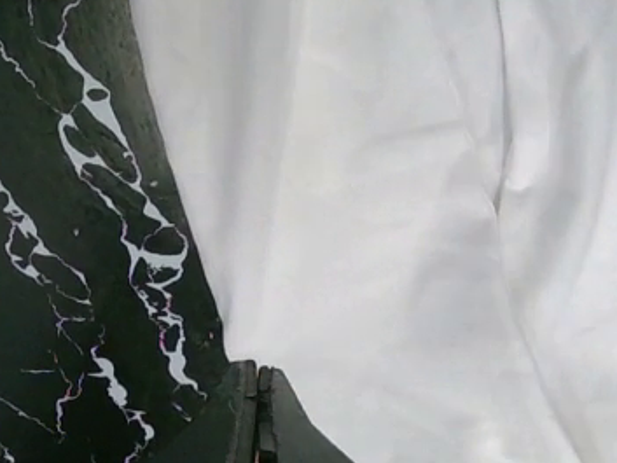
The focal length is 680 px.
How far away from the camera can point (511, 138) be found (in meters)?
0.24

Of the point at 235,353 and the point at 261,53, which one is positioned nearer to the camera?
the point at 261,53

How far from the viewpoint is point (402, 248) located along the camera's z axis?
26.6cm

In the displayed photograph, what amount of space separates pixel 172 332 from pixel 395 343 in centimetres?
9.5

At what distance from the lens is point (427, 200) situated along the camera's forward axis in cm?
25.5

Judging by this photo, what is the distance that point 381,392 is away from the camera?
0.943ft

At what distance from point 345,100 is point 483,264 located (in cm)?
8.4

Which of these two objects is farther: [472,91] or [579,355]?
[579,355]

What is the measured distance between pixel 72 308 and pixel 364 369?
0.13m

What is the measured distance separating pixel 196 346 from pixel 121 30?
0.13 metres

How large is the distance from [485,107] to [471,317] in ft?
0.27

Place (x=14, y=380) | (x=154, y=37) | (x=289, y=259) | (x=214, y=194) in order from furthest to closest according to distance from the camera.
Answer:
1. (x=14, y=380)
2. (x=289, y=259)
3. (x=214, y=194)
4. (x=154, y=37)

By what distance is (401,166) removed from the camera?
0.25 metres

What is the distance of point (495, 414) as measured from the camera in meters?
0.28

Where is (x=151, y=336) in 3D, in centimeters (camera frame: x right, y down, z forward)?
(-6.9, 4.6, 29.1)

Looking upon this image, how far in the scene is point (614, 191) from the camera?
0.812 feet

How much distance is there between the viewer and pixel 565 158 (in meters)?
0.25

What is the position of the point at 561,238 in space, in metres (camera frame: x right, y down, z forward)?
(0.093, 0.003, 0.257)

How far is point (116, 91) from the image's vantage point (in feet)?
0.79

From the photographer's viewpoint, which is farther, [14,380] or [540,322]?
[14,380]

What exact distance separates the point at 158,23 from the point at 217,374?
154mm

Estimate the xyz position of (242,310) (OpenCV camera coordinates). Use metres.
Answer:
(-0.027, 0.032, 0.271)

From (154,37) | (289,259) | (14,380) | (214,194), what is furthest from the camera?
(14,380)
